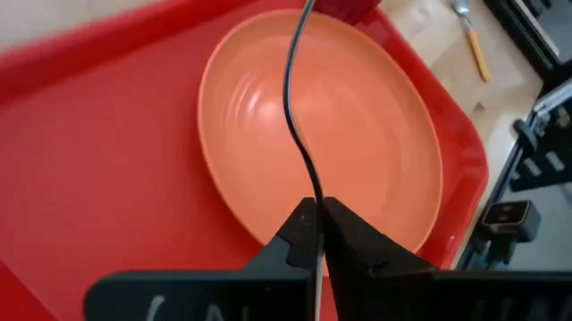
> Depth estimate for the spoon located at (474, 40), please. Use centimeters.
49.0 centimeters
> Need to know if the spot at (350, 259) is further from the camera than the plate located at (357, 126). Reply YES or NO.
NO
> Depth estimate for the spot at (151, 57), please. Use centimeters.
24.1 centimeters
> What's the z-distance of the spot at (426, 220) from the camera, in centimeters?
28.3 centimeters
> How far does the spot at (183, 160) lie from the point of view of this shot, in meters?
0.231 meters
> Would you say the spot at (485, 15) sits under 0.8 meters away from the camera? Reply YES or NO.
YES
